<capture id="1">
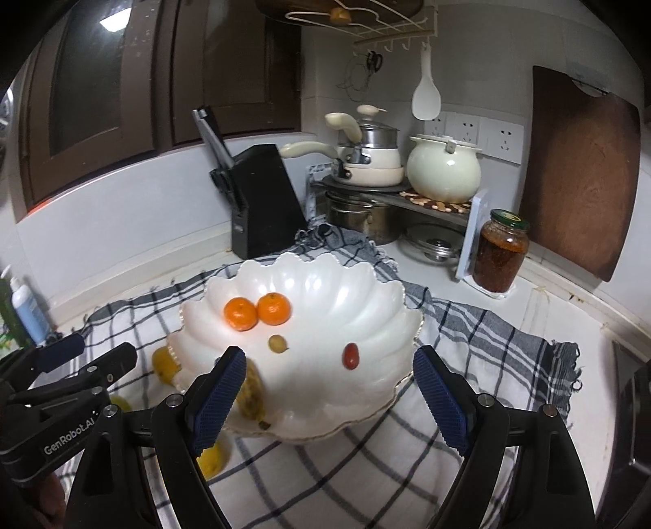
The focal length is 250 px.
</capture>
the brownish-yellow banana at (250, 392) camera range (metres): 0.212
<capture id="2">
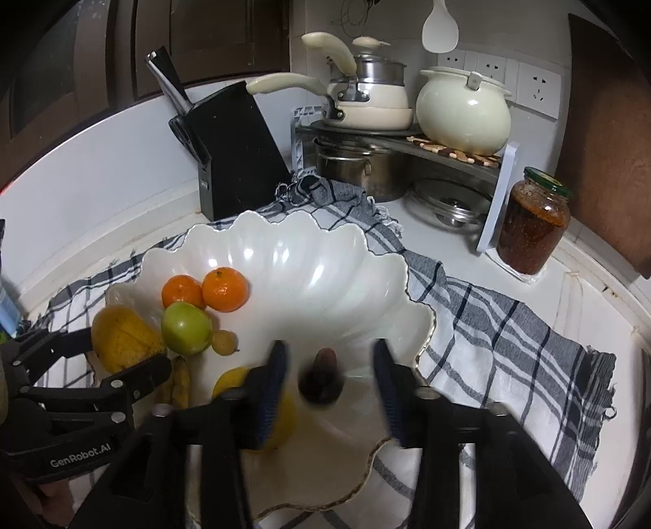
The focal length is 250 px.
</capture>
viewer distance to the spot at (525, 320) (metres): 0.216
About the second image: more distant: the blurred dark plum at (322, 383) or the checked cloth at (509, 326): checked cloth
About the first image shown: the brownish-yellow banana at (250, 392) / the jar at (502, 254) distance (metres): 0.438
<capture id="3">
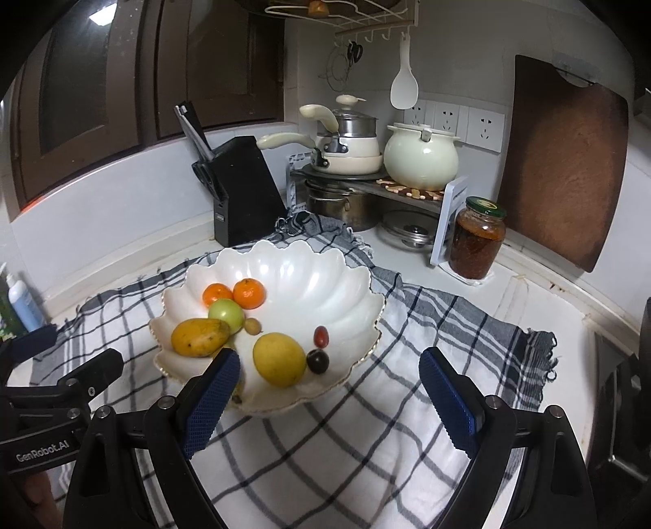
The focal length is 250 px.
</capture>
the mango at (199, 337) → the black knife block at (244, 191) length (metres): 0.327
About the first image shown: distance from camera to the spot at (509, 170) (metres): 0.408
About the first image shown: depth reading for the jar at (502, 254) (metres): 0.366
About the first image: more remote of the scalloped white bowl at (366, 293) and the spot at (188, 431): scalloped white bowl at (366, 293)
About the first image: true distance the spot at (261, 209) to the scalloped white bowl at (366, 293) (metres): 0.267
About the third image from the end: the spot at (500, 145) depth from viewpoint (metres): 0.394
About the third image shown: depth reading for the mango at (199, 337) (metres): 0.246
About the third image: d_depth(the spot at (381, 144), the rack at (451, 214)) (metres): 0.187
